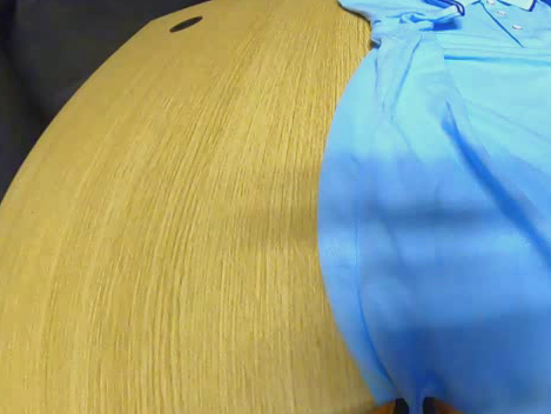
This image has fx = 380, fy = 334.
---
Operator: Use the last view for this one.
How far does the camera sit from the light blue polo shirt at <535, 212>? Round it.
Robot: 15 centimeters
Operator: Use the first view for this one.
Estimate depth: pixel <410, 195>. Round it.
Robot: 19 centimeters
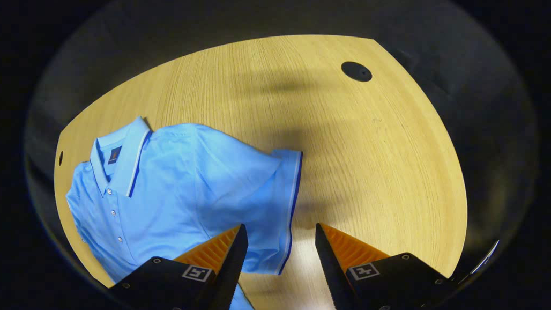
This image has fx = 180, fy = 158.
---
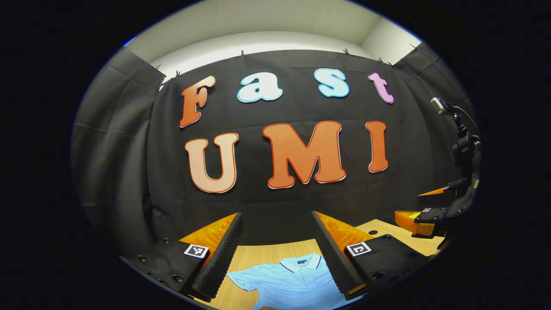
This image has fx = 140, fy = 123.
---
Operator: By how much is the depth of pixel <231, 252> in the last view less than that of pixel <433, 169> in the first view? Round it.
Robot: 10 centimeters
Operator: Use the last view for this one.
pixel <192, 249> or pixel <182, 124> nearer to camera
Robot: Pixel <192, 249>
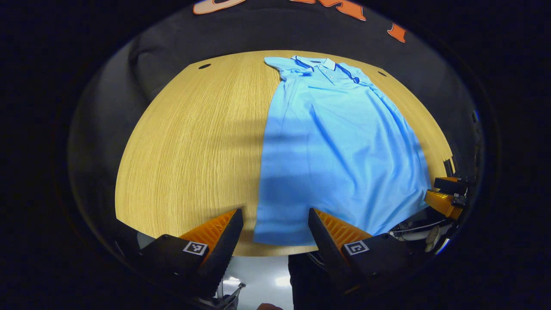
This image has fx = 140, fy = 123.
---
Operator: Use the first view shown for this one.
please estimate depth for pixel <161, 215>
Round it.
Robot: 25 centimeters
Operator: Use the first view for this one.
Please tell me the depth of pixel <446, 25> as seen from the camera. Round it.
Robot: 30 centimeters
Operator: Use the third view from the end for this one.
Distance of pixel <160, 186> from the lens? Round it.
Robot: 16 centimeters
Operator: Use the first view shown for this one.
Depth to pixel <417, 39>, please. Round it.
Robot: 28 centimeters
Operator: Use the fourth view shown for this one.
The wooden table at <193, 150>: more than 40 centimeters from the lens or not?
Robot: No
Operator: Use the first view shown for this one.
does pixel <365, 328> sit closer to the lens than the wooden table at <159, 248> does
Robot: Yes
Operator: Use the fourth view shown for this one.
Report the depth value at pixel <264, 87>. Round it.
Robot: 28 centimeters
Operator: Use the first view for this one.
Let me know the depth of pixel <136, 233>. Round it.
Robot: 25 centimeters
